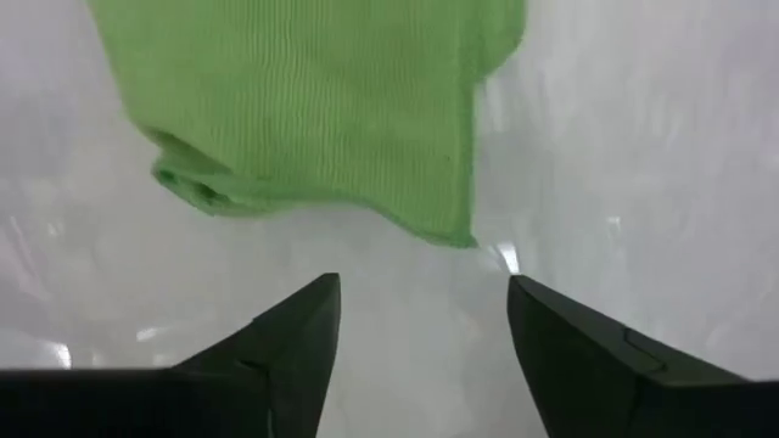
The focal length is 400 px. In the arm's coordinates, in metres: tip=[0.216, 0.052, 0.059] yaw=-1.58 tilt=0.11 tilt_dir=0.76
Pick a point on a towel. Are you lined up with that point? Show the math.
Towel: pixel (298, 97)
Going straight down, the gripper lands at: (427, 226)
Gap right in the picture ≈ -0.049 m
Gap up in the picture ≈ 0.051 m
Picture right, in the arm's axes = (cos(yaw), sin(yaw)) = (cos(-1.58), sin(-1.58)) = (-0.009, -1.000)
Picture up, in the arm's axes = (-sin(yaw), cos(yaw)) = (1.000, -0.009)
Move = gap right × picture right + gap up × picture up = -0.049 × (-0.009, -1.000) + 0.051 × (1.000, -0.009) = (0.051, 0.049) m
Goal = tip + move = (0.216, 0.052) + (0.051, 0.049) = (0.267, 0.101) m
Length of the move = √(0.051² + 0.049²) = 0.071 m
Lined up (within 0.02 m)? 0.071 ≥ 0.02, so no
